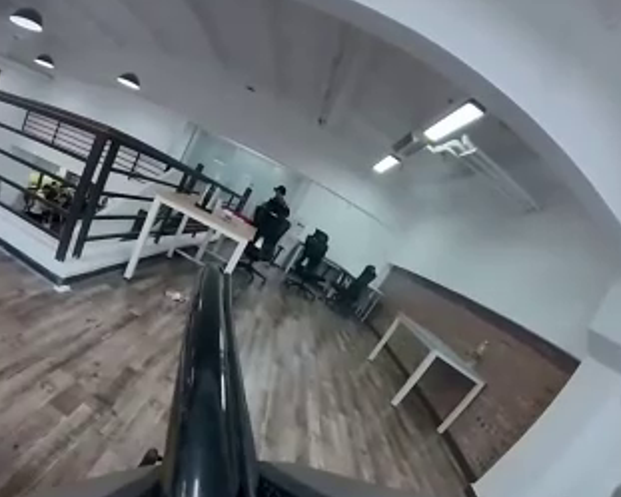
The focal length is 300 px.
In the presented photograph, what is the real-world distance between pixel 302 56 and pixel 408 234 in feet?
12.43

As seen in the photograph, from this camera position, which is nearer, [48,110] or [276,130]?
[48,110]

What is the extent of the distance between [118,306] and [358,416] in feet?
6.55

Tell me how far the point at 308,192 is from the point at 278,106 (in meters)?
1.82

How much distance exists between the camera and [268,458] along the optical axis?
119.5 cm

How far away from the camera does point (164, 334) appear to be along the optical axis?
1642 millimetres

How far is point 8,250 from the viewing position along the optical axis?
1.33 metres

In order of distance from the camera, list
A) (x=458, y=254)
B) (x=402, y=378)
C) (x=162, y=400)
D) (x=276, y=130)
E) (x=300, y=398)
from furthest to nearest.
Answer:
1. (x=276, y=130)
2. (x=458, y=254)
3. (x=402, y=378)
4. (x=300, y=398)
5. (x=162, y=400)

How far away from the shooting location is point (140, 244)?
2.03 meters

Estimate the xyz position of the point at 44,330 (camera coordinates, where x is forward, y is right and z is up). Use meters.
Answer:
(1.005, -1.224, -0.339)

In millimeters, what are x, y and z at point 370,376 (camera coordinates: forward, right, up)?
(3379, 750, -1431)

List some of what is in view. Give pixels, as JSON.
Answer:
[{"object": "black railing", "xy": [10, 146]}]

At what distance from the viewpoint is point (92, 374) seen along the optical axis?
0.98 m

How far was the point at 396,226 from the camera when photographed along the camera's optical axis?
252.42 inches

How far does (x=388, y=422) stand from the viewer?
96.62 inches

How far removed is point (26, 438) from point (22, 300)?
2.883 feet

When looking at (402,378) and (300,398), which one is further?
(402,378)

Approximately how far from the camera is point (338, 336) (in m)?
4.19
